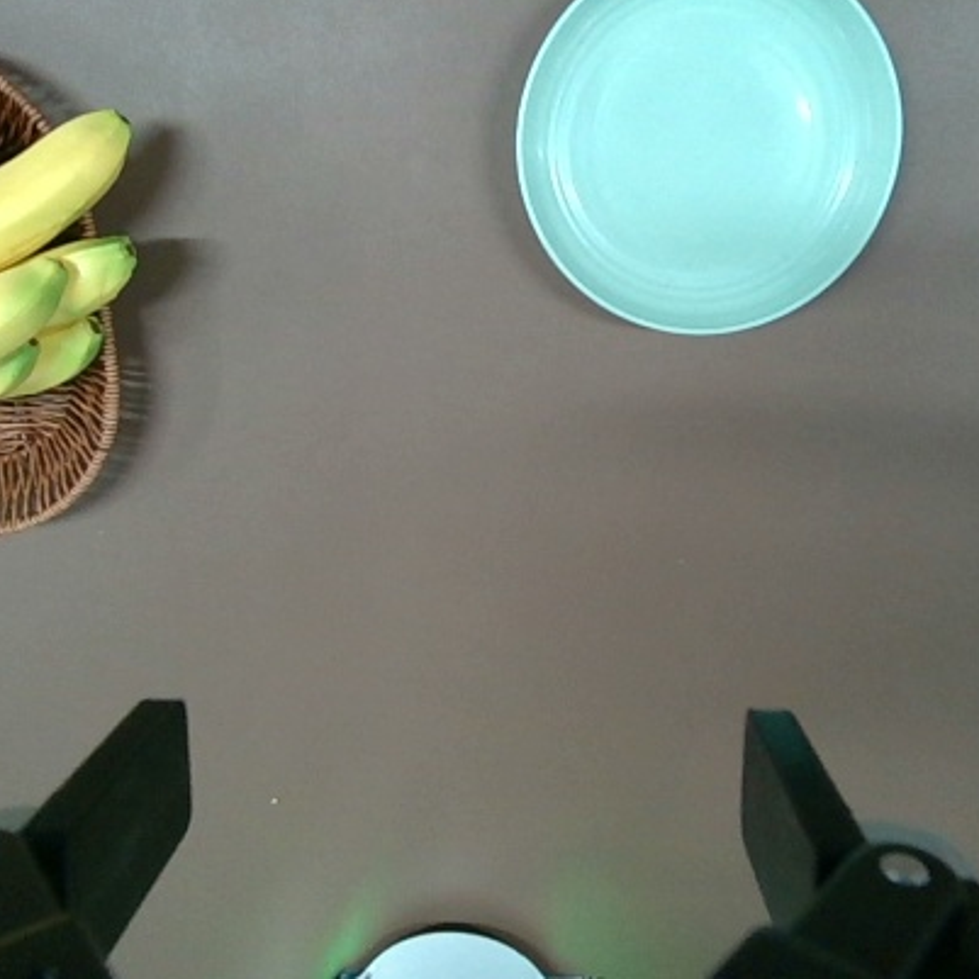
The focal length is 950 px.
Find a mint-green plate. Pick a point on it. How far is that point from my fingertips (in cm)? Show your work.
Where the fingertips would meet: at (467, 761), depth ≈ 16.4 cm
Mint-green plate: at (709, 113), depth ≈ 50.0 cm
Forward = object depth - fingertip depth = 50.0 - 16.4 = 33.6 cm
Right of the fingertips ≈ 10.8 cm
Down from the fingertips ≈ -21.7 cm
Total distance = √(forward² + right² + down²) = √(33.6² + 10.8² + (-21.7)²) = 41.4 cm
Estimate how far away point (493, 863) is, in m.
0.652
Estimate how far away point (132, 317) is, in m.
0.546
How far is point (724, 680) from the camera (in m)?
0.605
